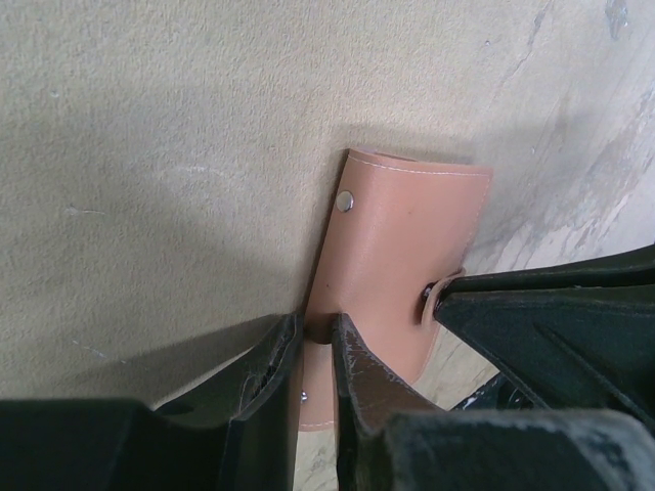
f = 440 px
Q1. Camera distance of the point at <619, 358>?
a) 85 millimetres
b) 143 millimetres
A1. b

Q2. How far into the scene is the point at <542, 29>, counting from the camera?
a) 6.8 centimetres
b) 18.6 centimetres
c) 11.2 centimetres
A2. b

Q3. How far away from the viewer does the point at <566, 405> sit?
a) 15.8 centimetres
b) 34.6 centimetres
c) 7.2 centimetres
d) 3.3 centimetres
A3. a

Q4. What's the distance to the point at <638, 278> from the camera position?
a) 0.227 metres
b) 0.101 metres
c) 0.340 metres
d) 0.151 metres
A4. d

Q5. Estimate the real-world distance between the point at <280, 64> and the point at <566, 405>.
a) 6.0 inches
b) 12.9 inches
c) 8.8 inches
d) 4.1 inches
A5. a

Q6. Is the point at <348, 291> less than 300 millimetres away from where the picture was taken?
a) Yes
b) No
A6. a

